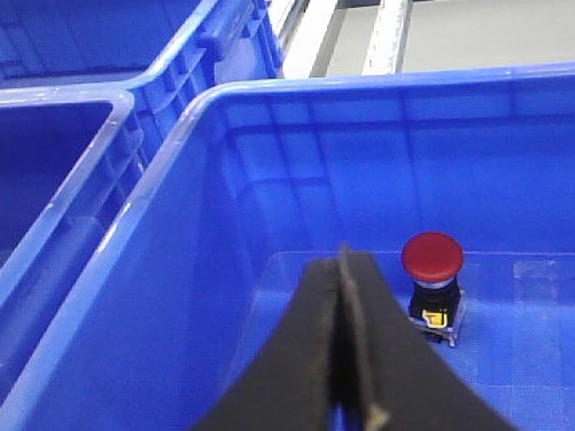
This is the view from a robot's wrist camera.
Measured along the approach axis, the fingertips are short of the red button seen at (430,254) by 25.2 cm.
With respect to the fingers, the red button seen at (430,254) is located on the right.
